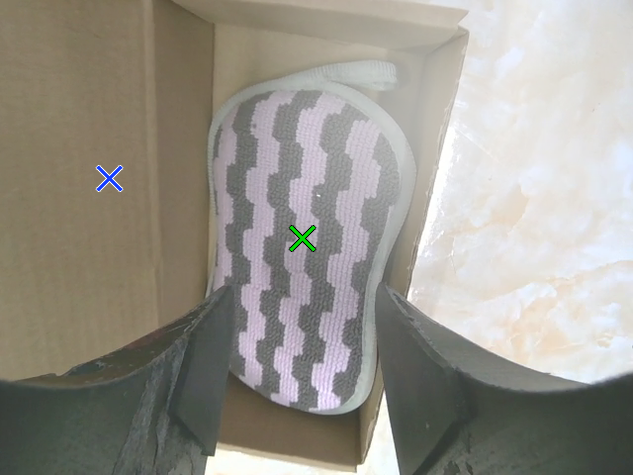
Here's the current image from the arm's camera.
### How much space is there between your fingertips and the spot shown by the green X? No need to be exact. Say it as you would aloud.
two centimetres

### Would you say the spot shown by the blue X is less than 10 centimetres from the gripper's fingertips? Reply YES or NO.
YES

